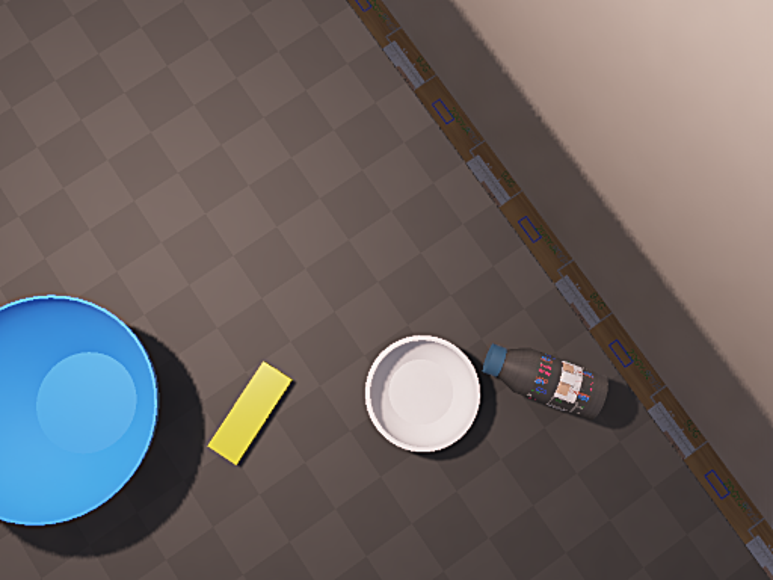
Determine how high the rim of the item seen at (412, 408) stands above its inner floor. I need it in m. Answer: 0.025
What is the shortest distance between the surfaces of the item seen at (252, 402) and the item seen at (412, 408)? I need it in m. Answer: 0.076
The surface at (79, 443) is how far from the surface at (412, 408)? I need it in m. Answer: 0.332
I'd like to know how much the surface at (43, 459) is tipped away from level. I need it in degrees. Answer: 48
